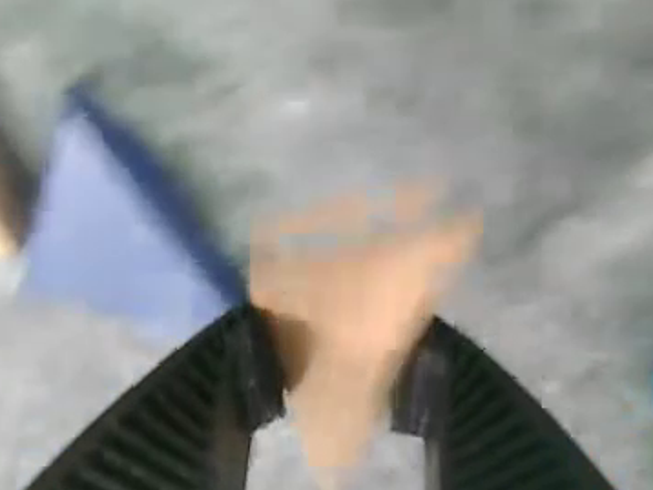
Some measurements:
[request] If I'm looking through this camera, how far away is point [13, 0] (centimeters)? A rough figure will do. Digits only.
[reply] 12
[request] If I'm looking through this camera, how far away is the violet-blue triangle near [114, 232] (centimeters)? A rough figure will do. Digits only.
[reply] 14
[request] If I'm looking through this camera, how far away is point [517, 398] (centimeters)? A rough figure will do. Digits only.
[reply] 11
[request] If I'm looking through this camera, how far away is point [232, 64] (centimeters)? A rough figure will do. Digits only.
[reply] 12
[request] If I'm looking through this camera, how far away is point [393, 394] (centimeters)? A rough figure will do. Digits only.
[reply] 12
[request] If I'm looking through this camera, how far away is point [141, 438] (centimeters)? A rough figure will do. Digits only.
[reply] 10
